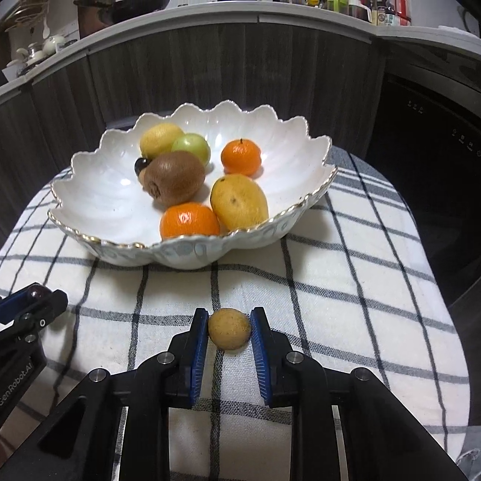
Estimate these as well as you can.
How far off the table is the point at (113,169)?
1.1 in

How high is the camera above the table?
5.9 in

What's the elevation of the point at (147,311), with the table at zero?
0.0 in

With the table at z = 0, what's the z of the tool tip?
1.1 in

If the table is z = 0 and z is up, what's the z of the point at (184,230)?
1.6 in

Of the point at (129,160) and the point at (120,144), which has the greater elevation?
the point at (120,144)

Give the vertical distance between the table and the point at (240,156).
1.4 in

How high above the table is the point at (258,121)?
2.1 in

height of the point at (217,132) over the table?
1.2 in

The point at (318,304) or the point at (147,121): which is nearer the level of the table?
the point at (318,304)

